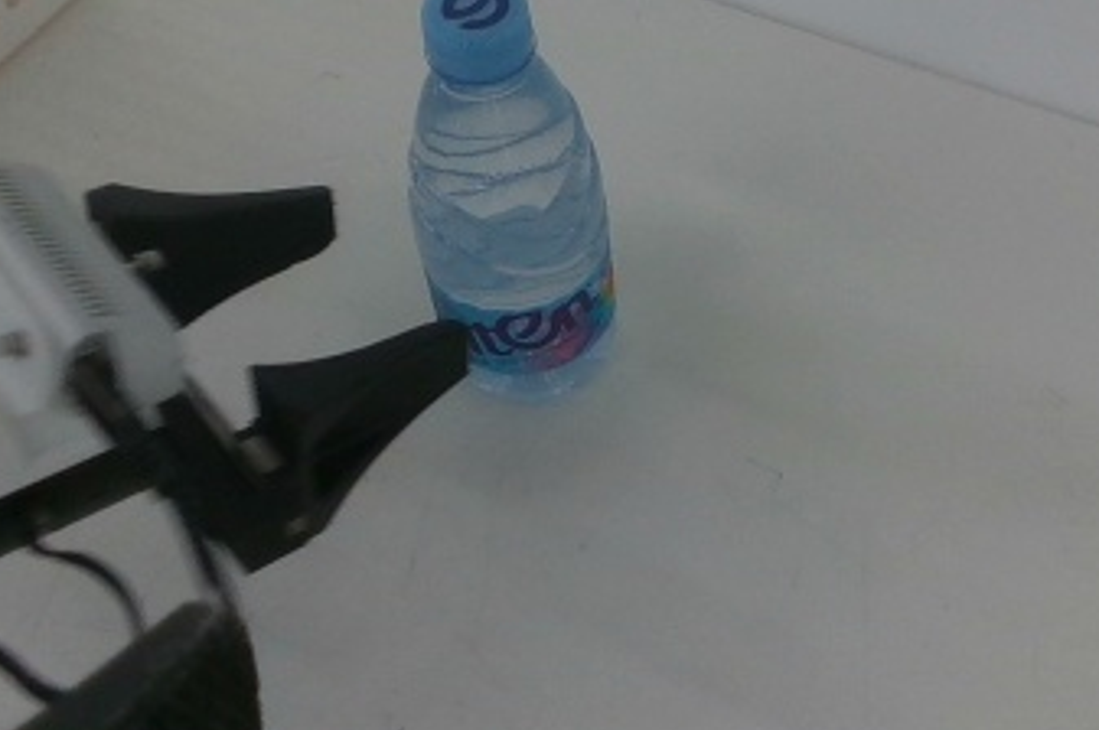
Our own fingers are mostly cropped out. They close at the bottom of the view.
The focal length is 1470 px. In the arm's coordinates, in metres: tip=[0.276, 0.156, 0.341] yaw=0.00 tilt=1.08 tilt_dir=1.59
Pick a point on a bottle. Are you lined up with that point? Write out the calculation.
Bottle: pixel (513, 226)
Spot straight below the gripper: below the picture
Offset right in the picture ≈ -0.049 m
Offset up in the picture ≈ 0.281 m
Picture right, in the arm's axes = (cos(yaw), sin(yaw)) = (cos(0.00), sin(0.00)) = (1.000, 0.000)
Picture up, in the arm's axes = (-sin(yaw), cos(yaw)) = (0.000, 1.000)
Move = offset right × picture right + offset up × picture up = -0.049 × (1.000, 0.000) + 0.281 × (0.000, 1.000) = (-0.049, 0.281) m
Target = tip + move = (0.276, 0.156) + (-0.049, 0.281) = (0.227, 0.437) m
Length of the move = √((-0.049)² + 0.281²) = 0.285 m
Lined up (within 0.02 m)? 0.285 ≥ 0.02, so no
